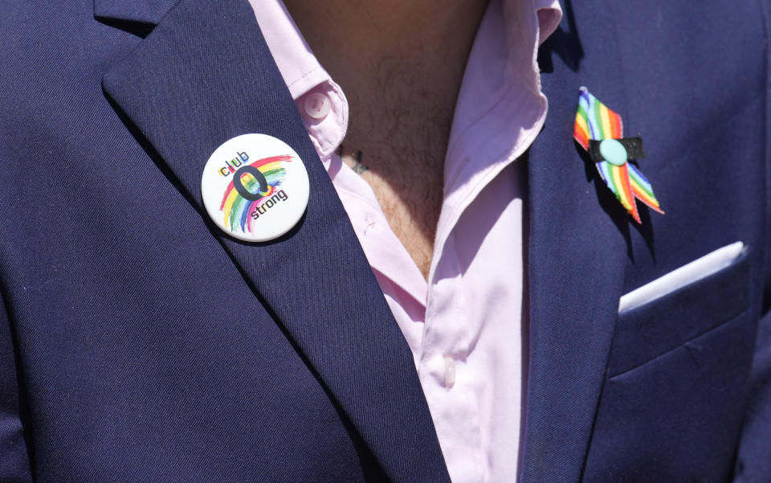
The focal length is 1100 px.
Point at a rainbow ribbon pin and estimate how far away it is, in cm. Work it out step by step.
Position in the image: (613, 153)
Edges: (581, 88), (662, 214)
Apparent size = √((662 - 581)² + (214 - 88)²) = 150 px
Actual size ≈ 7.6 cm
Depth = focal length × actual size / apparent size = 1100 × 7.6 / 150 = 55.7 cm
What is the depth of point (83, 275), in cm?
46.9
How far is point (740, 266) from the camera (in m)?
0.60
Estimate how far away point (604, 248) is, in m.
0.55
